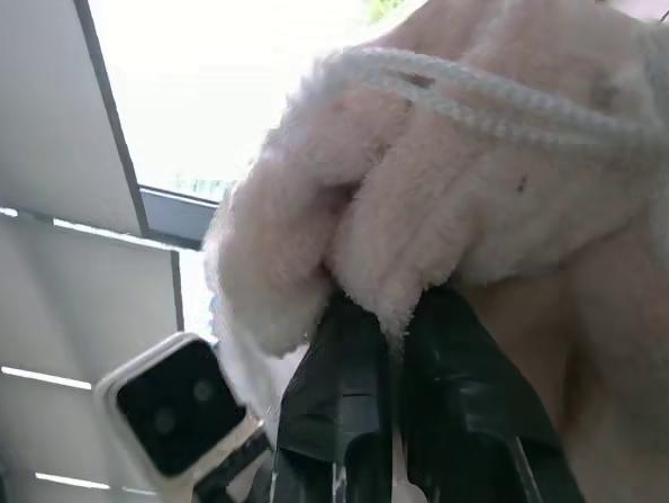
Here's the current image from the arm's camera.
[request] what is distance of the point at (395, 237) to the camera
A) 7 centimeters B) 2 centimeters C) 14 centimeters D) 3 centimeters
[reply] A
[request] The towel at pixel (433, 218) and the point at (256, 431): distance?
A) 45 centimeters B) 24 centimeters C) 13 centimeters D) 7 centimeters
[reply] C
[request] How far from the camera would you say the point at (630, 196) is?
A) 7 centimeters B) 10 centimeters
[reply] A
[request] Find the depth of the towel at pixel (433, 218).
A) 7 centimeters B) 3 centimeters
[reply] A
